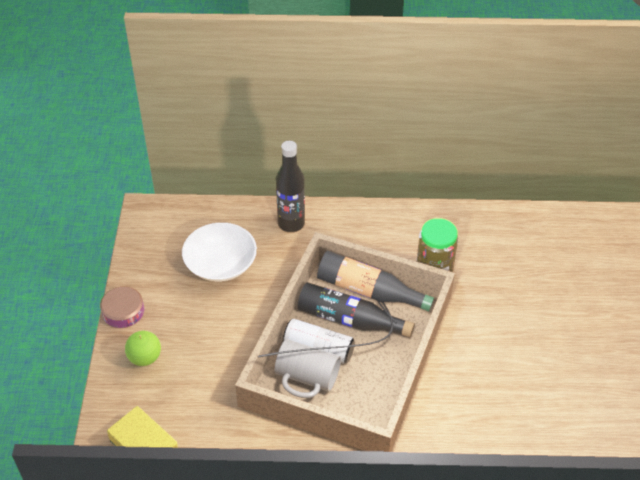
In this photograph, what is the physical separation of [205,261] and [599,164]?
1.086 m

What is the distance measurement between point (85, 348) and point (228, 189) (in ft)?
2.465

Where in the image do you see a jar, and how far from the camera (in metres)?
(438,244), 2.037 metres

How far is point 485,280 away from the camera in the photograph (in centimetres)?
213.0

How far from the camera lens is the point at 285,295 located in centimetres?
200.9

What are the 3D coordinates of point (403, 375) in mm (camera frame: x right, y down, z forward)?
(161, 261, 1973)

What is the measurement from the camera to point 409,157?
2612mm

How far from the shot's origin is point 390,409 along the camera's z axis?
1924 mm

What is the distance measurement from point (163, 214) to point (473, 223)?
0.679 metres

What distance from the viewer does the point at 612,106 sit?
2466mm

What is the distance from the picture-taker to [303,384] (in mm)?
1959

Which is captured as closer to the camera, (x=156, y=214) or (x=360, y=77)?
(x=156, y=214)

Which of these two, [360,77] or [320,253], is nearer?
[320,253]

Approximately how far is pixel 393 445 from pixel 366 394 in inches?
4.63

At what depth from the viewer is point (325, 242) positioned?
6.916ft

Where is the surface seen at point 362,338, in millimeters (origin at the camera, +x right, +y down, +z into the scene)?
(84, 195, 2030)

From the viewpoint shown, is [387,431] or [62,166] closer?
[387,431]

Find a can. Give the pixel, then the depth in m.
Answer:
(122, 307), 2.039 m

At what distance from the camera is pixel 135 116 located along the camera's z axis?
148.01 inches
